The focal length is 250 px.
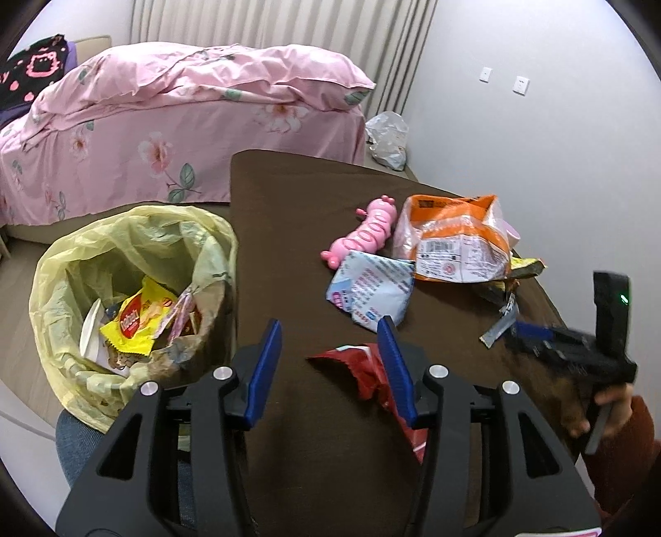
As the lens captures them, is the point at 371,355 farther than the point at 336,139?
No

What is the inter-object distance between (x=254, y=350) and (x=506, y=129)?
50.40 inches

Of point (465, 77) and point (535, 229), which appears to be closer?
point (535, 229)

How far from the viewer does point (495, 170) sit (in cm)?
93.0

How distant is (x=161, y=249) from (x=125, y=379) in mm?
166

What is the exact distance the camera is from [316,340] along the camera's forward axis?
7.09 inches

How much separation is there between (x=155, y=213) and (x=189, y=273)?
0.283ft

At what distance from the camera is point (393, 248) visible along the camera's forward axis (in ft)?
0.97

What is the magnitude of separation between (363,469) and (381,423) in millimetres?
36

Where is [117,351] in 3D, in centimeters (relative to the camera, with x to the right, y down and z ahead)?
(-21.2, 8.8, 17.8)

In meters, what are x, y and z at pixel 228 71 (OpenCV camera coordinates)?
(-0.214, -0.413, 0.399)

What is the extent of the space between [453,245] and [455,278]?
0.145 ft

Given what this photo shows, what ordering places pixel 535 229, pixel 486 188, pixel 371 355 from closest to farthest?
pixel 371 355
pixel 535 229
pixel 486 188

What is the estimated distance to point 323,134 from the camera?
49.0cm

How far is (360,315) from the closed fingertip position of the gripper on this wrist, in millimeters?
72

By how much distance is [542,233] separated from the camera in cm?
68.1

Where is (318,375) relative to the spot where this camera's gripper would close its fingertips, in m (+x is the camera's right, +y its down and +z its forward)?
(-0.006, 0.041, 0.030)

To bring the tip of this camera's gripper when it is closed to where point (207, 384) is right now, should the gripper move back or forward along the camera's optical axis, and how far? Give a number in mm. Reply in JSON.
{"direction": "back", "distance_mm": 64}

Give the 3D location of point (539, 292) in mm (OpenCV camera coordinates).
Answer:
(410, 55, 361)

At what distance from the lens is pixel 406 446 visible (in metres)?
0.13

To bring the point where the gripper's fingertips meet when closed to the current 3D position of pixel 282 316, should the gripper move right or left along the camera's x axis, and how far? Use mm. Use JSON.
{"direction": "left", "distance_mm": 34}

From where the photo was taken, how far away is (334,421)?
0.458 feet

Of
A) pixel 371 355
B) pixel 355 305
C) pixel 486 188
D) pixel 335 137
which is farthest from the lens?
pixel 486 188

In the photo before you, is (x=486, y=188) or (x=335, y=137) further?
(x=486, y=188)

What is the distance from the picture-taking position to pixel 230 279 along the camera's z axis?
8.94 inches

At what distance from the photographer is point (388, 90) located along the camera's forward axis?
1.80 m

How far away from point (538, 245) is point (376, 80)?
187.5 centimetres
